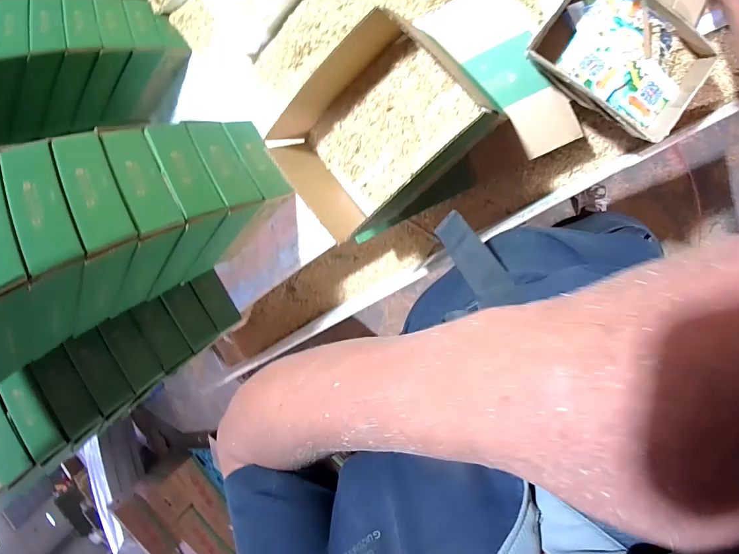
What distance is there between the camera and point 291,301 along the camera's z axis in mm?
1070

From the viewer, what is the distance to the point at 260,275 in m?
0.880

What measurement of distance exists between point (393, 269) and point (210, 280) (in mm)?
439

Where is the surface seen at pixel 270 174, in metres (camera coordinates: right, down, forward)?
(-0.191, -0.185, 0.727)

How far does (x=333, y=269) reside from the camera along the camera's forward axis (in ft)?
3.268

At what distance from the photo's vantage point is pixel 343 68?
1.621ft

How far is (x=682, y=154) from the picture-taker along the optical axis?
0.917 m

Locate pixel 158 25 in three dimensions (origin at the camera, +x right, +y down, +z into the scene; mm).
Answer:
(-527, -540, 707)

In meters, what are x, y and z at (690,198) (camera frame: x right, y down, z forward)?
(1.016, -0.252, 0.987)

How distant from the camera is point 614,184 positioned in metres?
1.099

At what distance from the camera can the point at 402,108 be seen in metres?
0.534

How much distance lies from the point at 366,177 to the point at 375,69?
0.533 feet

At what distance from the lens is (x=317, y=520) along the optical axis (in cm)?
21.8

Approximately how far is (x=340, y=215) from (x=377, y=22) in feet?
0.879

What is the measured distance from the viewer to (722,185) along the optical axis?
94.2 centimetres

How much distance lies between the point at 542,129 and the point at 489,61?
138 mm

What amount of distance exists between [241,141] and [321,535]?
68.4 cm
